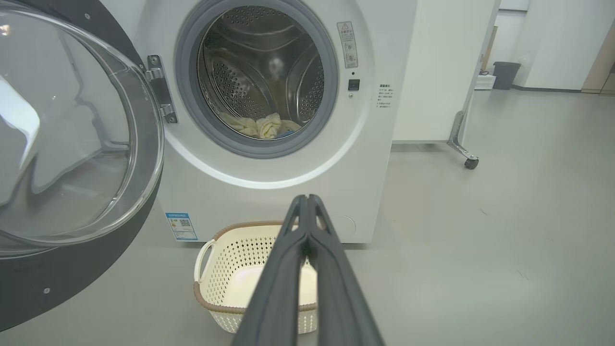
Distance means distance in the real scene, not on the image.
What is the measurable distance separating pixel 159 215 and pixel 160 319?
411mm

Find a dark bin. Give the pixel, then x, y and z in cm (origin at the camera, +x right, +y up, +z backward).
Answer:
(505, 75), at (245.1, 115.1, -278.4)

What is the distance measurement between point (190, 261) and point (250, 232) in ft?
0.731

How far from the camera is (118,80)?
350 millimetres

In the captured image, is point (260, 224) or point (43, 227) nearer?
point (43, 227)

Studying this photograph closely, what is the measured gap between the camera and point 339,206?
2.001 feet

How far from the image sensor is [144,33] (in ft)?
1.369

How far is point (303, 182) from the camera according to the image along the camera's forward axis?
57.0 cm

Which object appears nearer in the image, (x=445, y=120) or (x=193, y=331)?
(x=193, y=331)

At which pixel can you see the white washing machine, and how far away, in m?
(365, 158), 0.535 m

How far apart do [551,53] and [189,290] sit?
4114 millimetres

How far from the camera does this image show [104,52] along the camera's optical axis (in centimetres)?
31.4

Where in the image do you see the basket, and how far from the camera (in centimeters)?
(231, 269), 60.4 centimeters

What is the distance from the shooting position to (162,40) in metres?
0.430

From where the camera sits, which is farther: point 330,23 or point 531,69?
point 531,69

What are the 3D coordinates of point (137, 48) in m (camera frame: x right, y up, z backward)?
(-0.317, 0.225, -0.427)

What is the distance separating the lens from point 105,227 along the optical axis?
0.932 feet

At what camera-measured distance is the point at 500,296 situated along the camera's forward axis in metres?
0.558

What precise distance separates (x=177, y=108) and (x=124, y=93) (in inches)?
5.32

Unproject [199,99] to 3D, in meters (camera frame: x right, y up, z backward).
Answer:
(-0.231, 0.150, -0.504)
